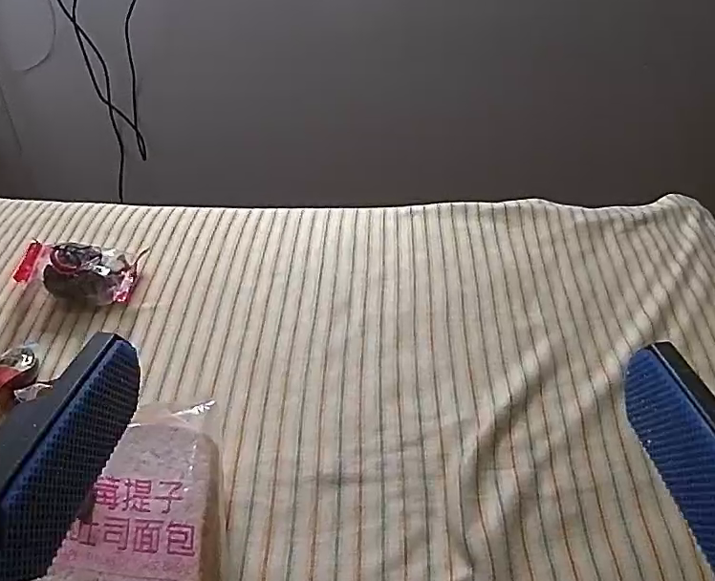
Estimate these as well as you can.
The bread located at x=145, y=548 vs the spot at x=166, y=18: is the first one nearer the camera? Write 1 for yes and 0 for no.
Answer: 1
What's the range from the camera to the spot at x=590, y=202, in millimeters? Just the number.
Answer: 755
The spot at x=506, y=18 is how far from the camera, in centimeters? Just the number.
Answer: 59.3
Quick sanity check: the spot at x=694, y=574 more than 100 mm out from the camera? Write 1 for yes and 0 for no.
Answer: 1
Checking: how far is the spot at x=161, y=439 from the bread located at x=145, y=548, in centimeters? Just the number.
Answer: 4.9
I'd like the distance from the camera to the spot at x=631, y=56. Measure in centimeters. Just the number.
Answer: 61.6
